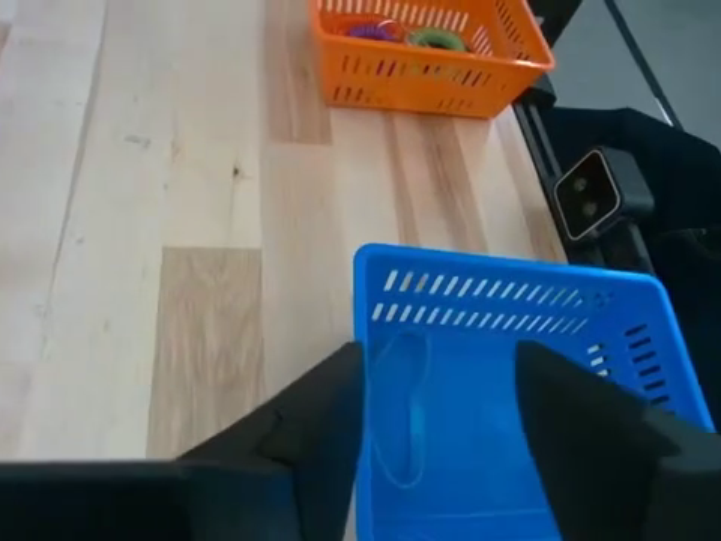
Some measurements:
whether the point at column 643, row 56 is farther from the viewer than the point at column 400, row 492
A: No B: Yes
B: Yes
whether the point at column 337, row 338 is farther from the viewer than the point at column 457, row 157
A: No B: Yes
A: No
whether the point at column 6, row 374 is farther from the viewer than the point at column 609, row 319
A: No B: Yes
A: No
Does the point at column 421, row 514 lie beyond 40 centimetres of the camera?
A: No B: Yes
A: No
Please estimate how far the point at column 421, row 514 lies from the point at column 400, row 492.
1.3 centimetres.
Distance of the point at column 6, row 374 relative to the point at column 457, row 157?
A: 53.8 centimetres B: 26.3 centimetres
B: 26.3 centimetres
